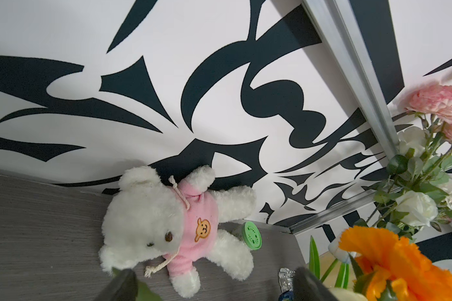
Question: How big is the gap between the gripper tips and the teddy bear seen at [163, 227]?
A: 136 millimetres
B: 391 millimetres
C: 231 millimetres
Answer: C: 231 millimetres

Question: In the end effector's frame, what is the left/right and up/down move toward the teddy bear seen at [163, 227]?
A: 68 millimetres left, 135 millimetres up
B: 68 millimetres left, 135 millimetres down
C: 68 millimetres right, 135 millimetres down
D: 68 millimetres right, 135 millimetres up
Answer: B: 68 millimetres left, 135 millimetres down

